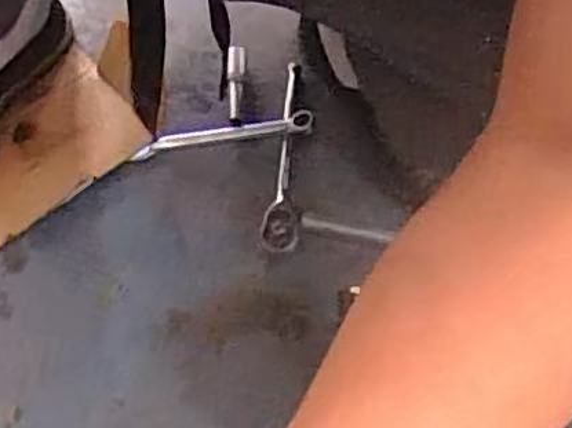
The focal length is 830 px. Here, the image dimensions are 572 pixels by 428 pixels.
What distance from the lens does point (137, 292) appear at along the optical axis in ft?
2.12

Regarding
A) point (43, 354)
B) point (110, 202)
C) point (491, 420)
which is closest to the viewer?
point (491, 420)

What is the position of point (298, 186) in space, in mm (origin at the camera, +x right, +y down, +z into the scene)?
(10, -22, 676)

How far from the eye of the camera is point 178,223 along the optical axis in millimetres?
674

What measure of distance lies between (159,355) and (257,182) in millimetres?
165

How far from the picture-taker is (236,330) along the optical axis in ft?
2.06

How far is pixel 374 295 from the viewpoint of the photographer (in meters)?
0.32

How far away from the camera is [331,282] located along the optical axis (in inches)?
24.75

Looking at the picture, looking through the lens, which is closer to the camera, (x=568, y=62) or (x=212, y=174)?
(x=568, y=62)

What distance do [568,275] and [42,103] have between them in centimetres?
56.3

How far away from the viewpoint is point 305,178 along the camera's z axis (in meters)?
0.68

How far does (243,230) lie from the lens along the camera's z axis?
0.67 meters

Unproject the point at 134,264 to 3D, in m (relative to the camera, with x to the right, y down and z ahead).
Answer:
(-0.121, 0.041, 0.658)

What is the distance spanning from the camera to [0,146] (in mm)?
705

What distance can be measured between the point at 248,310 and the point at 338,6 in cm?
23.7

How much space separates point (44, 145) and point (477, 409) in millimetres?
529

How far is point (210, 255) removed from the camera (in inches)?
26.03

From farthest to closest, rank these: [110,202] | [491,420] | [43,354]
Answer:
1. [110,202]
2. [43,354]
3. [491,420]

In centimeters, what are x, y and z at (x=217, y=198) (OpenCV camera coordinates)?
(-5.7, -1.2, 68.2)

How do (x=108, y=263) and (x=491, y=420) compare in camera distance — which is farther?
(x=108, y=263)

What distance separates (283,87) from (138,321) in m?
0.25

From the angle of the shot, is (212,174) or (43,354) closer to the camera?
(43,354)

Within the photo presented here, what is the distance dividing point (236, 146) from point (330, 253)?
0.13 meters
